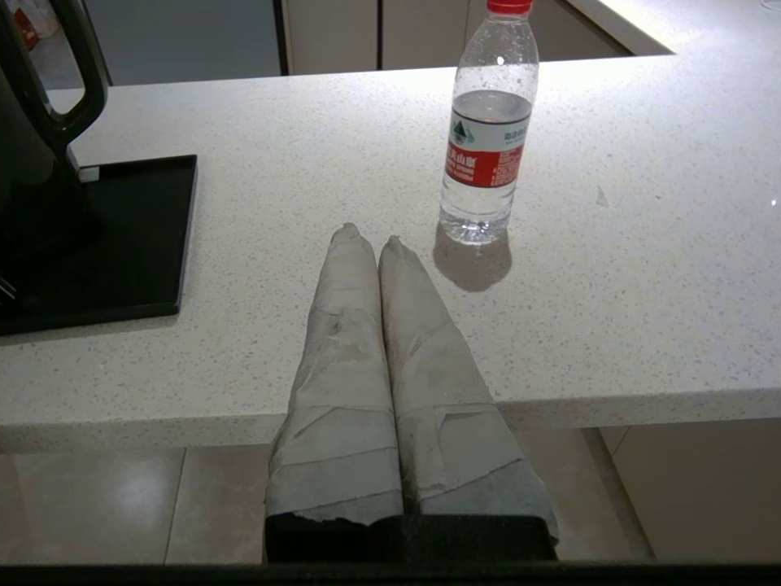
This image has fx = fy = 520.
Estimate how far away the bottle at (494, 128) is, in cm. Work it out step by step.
True size ≈ 5.9 cm
Edges: (449, 123), (526, 132)
Size in pixels = √((526 − 449)² + (132 − 123)²) = 78 px
Depth = focal length × true size / size in pixels = 520 × 5.9 / 78 = 39.3 cm
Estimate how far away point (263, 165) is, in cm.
58.1
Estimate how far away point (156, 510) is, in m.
1.091
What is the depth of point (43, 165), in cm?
44.6
